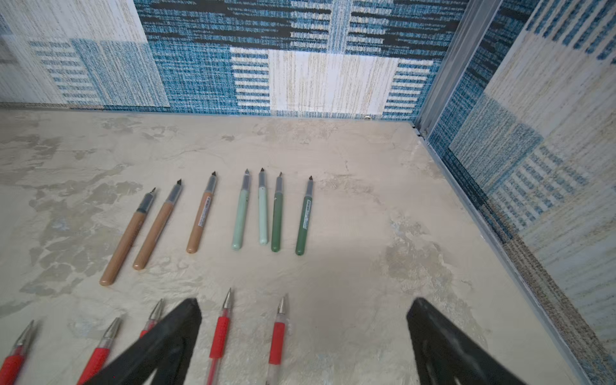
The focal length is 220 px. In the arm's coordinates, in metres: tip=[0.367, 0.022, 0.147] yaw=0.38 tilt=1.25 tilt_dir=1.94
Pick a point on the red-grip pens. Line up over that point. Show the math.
Red-grip pens: pixel (220, 333)
Where the gripper would land: (292, 368)
Error right in the image ~ -0.066 m
Error up in the image ~ 0.022 m
Image right, in the arm's axes = (cos(yaw), sin(yaw)) = (cos(0.38), sin(0.38)) = (0.929, 0.371)
Image up, in the arm's axes = (-sin(yaw), cos(yaw)) = (-0.371, 0.929)
Move = error right * image right + error up * image up = -0.066 * (0.929, 0.371) + 0.022 * (-0.371, 0.929) = (-0.069, -0.004) m
New position = tip + move = (0.367, 0.022) + (-0.069, -0.004) = (0.298, 0.018) m
Length of the move = sqrt((-0.069)**2 + (-0.004)**2) = 0.069 m
Already lined up (within 0.02 m)? 0.069 >= 0.02, so no
